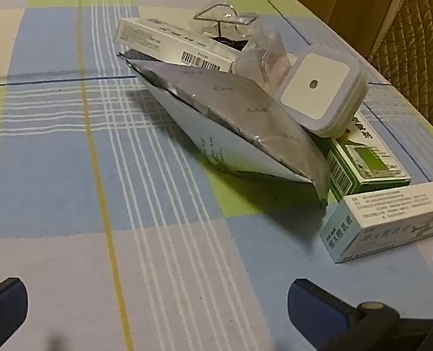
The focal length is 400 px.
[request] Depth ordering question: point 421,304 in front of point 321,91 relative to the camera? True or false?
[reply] True
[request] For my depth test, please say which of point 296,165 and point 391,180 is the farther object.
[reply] point 391,180
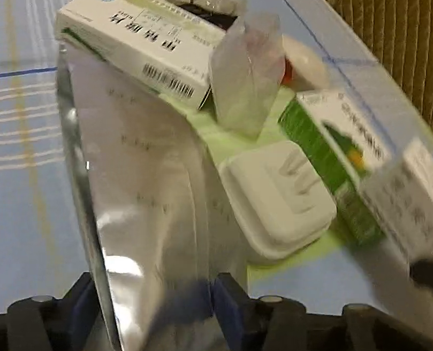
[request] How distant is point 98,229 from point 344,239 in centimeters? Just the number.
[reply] 18.8
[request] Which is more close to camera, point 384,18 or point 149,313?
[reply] point 149,313
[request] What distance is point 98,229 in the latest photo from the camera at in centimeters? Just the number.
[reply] 11.6
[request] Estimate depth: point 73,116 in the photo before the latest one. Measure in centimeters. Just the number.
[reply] 30.1
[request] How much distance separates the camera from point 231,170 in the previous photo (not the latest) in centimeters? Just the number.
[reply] 27.7
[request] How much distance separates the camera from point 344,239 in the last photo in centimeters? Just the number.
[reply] 25.7
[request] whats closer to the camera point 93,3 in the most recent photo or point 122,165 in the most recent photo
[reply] point 122,165 in the most recent photo
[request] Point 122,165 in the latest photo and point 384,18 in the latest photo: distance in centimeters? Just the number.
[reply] 87.6
